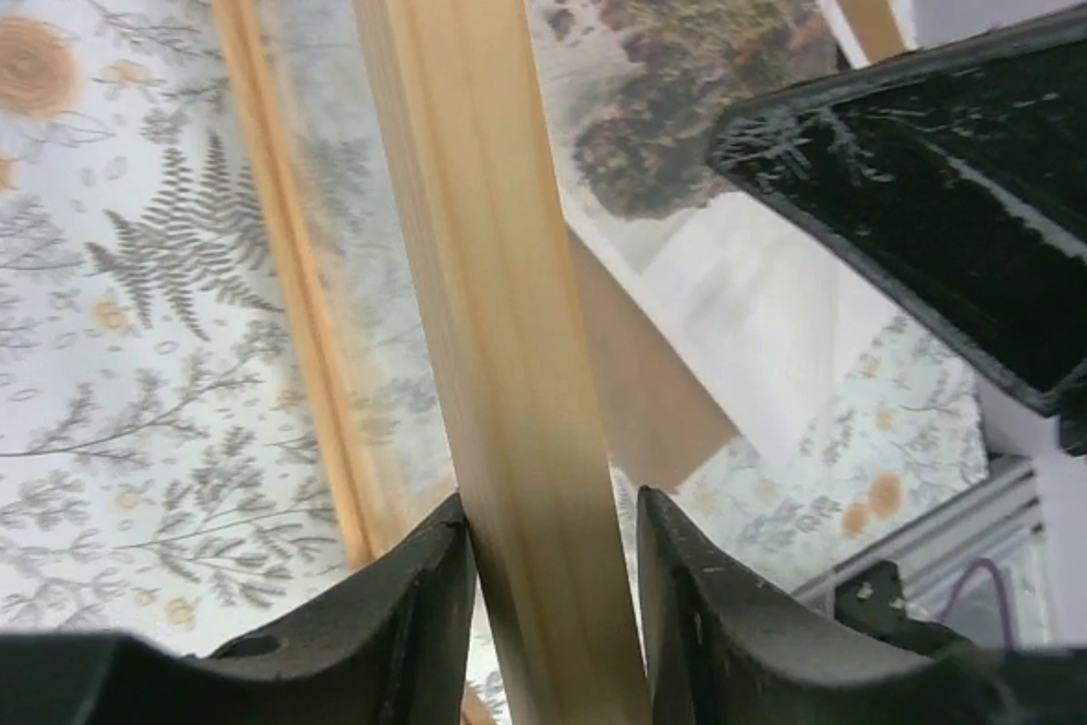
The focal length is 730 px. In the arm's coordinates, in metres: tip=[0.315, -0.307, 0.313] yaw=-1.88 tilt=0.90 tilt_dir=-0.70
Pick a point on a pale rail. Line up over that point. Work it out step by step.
Pale rail: pixel (483, 302)
Where the gripper would land: (555, 510)
Error right in the picture ≈ -0.026 m
Error up in the picture ≈ 0.039 m
Picture right, in the arm's axes = (cos(yaw), sin(yaw)) = (cos(-1.88), sin(-1.88)) = (-0.304, -0.953)
Picture up, in the arm's axes = (-sin(yaw), cos(yaw)) = (0.953, -0.304)
Move = error right · picture right + error up · picture up = -0.026 · (-0.304, -0.953) + 0.039 · (0.953, -0.304) = (0.045, 0.013) m
Target = tip + move = (0.315, -0.307) + (0.045, 0.013) = (0.360, -0.294) m
Length of the move = √(0.045² + 0.013²) = 0.047 m
Lined up already (within 0.02 m)? 0.047 ≥ 0.02, so no
